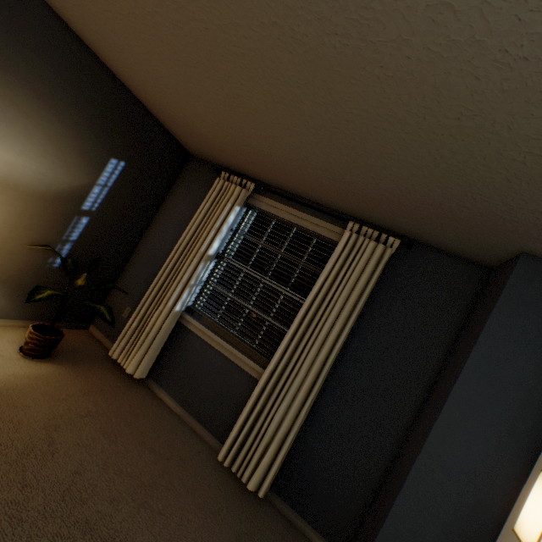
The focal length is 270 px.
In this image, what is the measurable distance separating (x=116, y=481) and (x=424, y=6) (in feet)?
8.90

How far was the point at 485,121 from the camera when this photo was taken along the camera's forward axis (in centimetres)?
104

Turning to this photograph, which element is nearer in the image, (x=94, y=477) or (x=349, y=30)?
(x=349, y=30)

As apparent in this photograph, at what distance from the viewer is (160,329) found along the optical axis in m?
2.73

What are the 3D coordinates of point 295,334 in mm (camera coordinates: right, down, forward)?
(213, 556, 2387)

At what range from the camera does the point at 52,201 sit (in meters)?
2.41

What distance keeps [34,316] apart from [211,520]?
2.49m

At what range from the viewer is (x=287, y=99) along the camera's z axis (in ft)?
4.96

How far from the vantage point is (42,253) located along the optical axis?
253 cm

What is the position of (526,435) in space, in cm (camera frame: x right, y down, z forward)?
(140, 91, 149)

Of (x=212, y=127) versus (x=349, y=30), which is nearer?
(x=349, y=30)

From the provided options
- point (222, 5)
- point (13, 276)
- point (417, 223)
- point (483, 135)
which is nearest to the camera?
point (483, 135)

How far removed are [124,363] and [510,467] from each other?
307 centimetres

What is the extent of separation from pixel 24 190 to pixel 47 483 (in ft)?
6.97

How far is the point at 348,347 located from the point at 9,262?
3.02 meters

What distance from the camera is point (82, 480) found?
5.28ft

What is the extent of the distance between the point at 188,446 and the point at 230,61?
111 inches

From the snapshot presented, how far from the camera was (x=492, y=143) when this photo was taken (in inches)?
43.7

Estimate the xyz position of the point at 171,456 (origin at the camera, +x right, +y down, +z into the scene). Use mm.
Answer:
(-785, 1459, 2137)

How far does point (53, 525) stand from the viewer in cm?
134

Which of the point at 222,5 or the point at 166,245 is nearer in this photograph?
the point at 222,5

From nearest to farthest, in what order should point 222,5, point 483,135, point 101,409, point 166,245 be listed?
point 483,135
point 222,5
point 101,409
point 166,245

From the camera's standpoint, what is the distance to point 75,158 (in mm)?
2416
